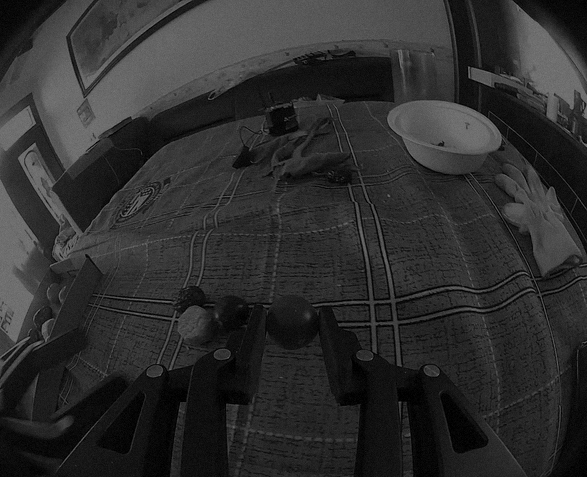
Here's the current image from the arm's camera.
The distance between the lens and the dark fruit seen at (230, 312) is 14 cm.
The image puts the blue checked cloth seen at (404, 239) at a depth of 16 cm.
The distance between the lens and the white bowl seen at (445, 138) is 23 cm.
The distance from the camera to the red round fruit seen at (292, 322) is 11 cm.
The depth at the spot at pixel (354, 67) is 82 cm.
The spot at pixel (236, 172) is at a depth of 31 cm.
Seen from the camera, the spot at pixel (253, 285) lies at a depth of 17 cm.
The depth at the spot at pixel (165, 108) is 131 cm.
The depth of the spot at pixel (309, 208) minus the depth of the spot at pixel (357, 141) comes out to -9 cm.
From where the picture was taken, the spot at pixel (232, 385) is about 7 cm away.
